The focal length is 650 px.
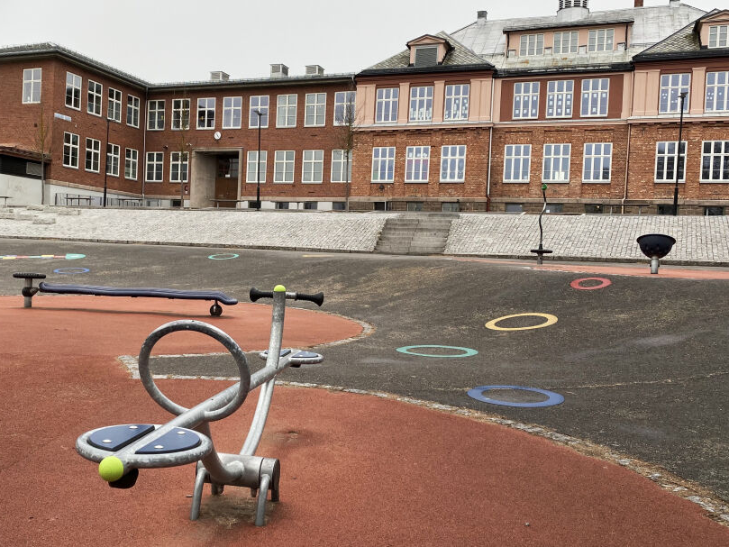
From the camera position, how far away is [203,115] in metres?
56.0

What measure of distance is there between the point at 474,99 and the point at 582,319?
33.2 meters

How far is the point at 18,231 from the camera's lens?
3098cm

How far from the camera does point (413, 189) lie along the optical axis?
43115 mm

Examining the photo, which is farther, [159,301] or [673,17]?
[673,17]

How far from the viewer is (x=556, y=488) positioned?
169 inches

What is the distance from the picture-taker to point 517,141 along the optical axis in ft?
137

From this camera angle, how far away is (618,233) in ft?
83.9

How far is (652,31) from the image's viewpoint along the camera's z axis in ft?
152

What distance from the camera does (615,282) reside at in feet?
43.7

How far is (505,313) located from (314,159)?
4186cm

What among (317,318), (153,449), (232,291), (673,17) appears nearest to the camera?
(153,449)

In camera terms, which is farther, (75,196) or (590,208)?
(75,196)

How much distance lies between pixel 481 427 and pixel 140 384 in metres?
3.31

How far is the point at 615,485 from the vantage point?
442 cm

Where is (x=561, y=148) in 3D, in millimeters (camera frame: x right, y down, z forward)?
(12299, -7824, 41288)

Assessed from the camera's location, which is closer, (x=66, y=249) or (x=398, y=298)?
(x=398, y=298)

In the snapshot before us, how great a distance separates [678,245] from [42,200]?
42.0 m

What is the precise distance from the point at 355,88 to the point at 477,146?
13099 mm

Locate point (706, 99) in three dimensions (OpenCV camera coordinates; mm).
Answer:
(19629, -10013, 38414)

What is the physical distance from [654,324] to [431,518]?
26.5 feet

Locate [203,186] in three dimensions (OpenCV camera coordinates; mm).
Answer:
(-14227, -7627, 56907)

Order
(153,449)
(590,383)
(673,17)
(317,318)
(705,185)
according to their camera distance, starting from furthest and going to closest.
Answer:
(673,17) > (705,185) > (317,318) > (590,383) > (153,449)
